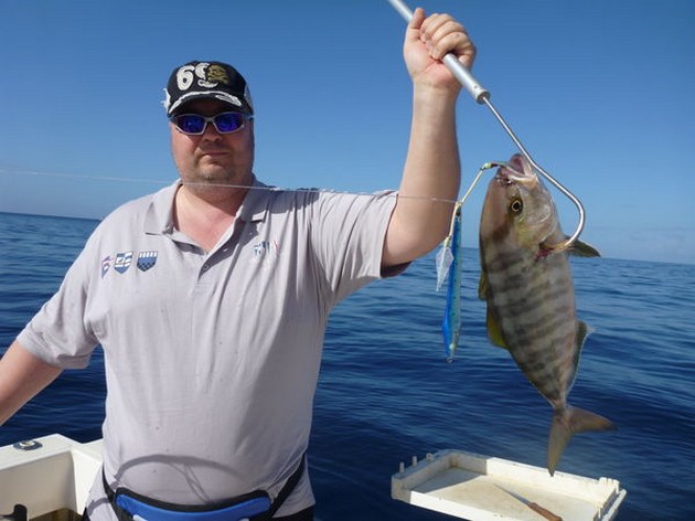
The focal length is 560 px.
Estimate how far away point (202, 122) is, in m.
1.088
